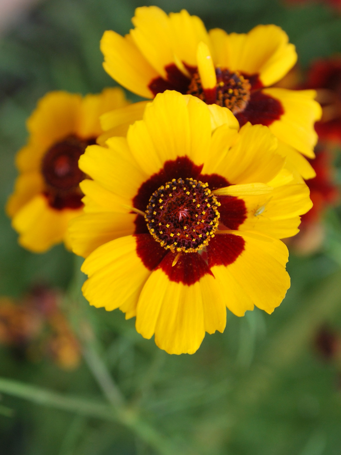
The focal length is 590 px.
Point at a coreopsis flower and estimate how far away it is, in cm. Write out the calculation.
Pixel: (186, 220)
Edge pixels: (155, 342), (215, 105)
Apparent size = sqrt((215 - 155)^2 + (342 - 105)^2) = 244 px
Actual size: about 3.5 cm
Depth = focal length * actual size / apparent size = 590 * 3.5 / 244 = 8.5 cm
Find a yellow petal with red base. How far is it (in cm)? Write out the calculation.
Pixel: (179, 312)
Edge pixels: (137, 313), (225, 310)
Apparent size = sqrt((225 - 137)^2 + (313 - 310)^2) = 88 px
Actual size: about 1.3 cm
Depth = focal length * actual size / apparent size = 590 * 1.3 / 88 = 8.7 cm
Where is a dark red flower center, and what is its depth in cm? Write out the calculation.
Pixel: (224, 93)
Edge pixels: (152, 79), (283, 110)
Apparent size = sqrt((283 - 152)^2 + (110 - 79)^2) = 135 px
Actual size: about 2.1 cm
Depth = focal length * actual size / apparent size = 590 * 2.1 / 135 = 9.2 cm
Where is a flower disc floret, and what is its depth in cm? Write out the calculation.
Pixel: (183, 214)
Edge pixels: (171, 250), (194, 180)
Apparent size = sqrt((194 - 171)^2 + (250 - 180)^2) = 74 px
Actual size: about 1.1 cm
Depth = focal length * actual size / apparent size = 590 * 1.1 / 74 = 8.8 cm
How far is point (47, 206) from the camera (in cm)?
11.2
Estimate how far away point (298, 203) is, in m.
0.08
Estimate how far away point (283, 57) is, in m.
0.09
